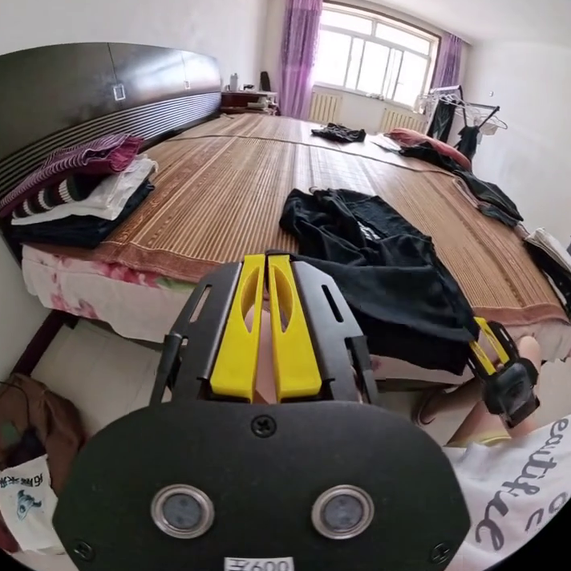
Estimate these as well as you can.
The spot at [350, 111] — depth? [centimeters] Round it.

410 cm

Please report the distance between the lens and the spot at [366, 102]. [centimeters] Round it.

391 cm

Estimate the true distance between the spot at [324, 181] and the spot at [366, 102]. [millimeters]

5038 mm

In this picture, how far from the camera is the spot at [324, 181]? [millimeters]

928 mm

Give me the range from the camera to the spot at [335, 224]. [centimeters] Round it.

68 cm

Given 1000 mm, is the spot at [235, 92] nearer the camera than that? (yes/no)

no

